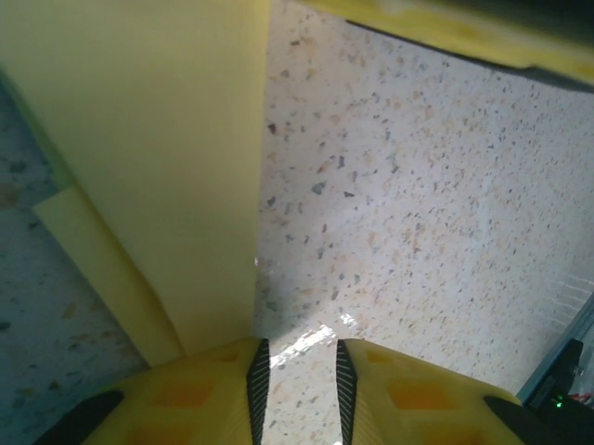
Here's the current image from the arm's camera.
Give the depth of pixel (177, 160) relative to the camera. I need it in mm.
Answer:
67mm
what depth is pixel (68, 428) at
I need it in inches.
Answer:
2.0in
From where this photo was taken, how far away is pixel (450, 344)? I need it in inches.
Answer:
7.0in
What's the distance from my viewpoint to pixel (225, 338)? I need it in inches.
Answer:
3.4in
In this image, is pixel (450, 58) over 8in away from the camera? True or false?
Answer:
false
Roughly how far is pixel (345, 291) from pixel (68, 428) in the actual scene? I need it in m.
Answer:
0.078m
